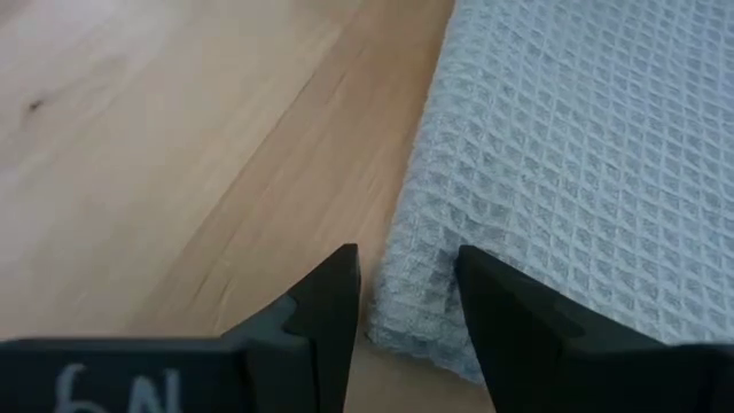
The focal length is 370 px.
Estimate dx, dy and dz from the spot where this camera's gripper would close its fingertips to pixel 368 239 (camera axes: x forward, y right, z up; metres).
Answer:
(0.003, -0.010, 0.009)

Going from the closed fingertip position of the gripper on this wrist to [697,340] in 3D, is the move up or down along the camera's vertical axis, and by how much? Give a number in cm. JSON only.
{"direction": "down", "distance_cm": 2.3}

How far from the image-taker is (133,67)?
4.69 inches

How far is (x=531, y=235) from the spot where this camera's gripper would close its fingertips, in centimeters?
4.2

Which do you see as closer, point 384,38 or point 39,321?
point 39,321

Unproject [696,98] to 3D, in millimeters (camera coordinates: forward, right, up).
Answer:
(149, 133, 44)

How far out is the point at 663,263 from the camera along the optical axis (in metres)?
0.121

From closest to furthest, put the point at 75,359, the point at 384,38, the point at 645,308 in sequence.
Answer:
the point at 75,359 < the point at 645,308 < the point at 384,38

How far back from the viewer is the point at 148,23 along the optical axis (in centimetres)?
12.6

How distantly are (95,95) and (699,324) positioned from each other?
20.1 centimetres

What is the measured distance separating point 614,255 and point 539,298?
0.066 meters

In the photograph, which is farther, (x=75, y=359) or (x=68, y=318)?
(x=68, y=318)

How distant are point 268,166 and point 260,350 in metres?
0.079

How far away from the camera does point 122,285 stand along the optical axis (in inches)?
3.81

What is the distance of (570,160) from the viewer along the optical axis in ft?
0.416

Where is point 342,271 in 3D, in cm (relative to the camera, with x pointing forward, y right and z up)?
(9.0, -0.5, -1.5)

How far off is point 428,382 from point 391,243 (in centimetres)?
3.9

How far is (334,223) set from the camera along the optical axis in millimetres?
112

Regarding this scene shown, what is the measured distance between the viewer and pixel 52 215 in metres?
0.100

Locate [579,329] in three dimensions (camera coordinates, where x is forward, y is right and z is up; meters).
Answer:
(0.061, 0.035, -0.020)

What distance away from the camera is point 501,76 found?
0.421 feet

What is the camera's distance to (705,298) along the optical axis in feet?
0.392

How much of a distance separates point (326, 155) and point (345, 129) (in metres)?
0.012

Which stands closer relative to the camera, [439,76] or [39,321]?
[39,321]

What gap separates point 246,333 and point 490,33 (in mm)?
126

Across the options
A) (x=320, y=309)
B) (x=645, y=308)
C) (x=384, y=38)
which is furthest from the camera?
(x=384, y=38)

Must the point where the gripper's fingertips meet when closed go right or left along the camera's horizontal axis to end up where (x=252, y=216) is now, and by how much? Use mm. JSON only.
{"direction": "left", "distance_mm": 43}
